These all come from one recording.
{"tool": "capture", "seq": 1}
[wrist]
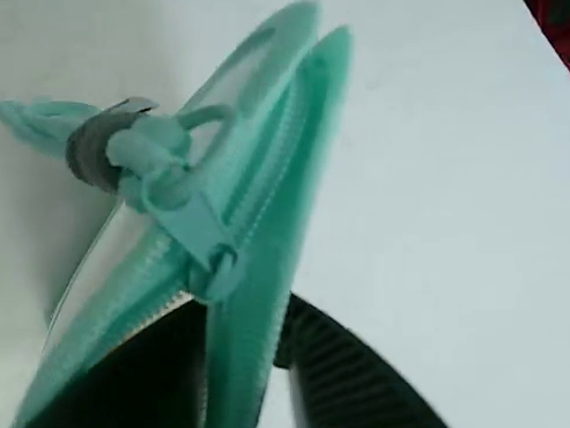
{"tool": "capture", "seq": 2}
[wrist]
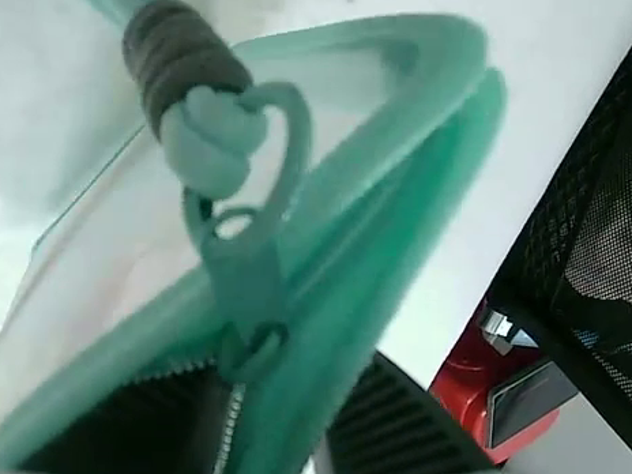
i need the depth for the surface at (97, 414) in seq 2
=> About 94 mm
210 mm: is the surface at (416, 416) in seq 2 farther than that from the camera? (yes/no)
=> No
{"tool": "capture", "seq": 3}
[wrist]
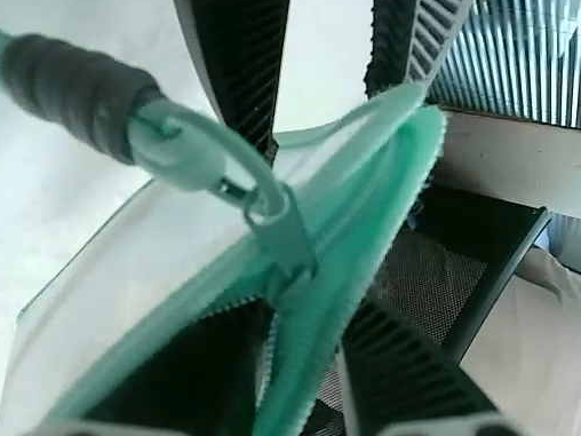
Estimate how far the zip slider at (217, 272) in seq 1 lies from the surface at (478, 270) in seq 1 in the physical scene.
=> About 290 mm
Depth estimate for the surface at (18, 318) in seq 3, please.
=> About 379 mm
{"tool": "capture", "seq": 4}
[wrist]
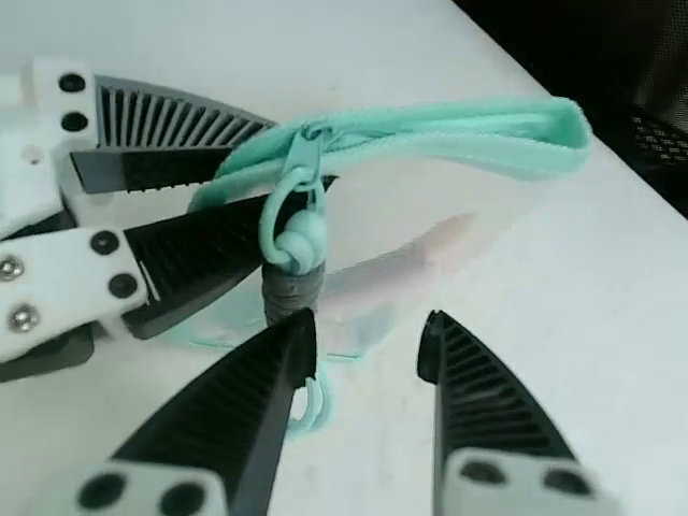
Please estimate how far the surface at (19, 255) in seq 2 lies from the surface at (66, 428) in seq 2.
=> About 234 mm
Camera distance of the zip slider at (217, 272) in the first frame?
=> About 114 mm
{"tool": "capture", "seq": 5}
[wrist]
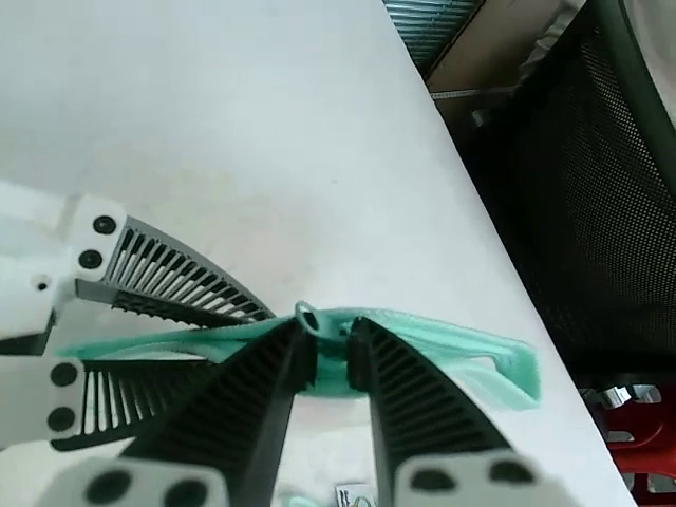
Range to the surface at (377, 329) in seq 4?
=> About 334 mm
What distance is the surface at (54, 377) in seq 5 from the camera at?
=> About 127 mm
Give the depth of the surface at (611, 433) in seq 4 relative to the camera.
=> About 348 mm
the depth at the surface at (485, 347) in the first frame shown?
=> About 378 mm
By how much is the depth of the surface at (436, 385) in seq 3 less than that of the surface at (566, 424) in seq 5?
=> 371 mm
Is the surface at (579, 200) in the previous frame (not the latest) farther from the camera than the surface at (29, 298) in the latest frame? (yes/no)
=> Yes
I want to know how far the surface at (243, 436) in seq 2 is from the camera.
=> About 115 mm
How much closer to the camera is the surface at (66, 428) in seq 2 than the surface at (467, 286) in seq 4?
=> 273 mm
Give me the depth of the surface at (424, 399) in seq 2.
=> About 105 mm
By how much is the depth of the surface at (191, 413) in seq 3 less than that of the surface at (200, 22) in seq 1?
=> 181 mm
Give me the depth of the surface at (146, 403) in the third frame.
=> About 87 mm
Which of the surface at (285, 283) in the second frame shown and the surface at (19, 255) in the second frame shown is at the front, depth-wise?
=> The surface at (285, 283) in the second frame shown
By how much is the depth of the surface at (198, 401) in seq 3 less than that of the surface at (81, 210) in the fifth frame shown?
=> 51 mm
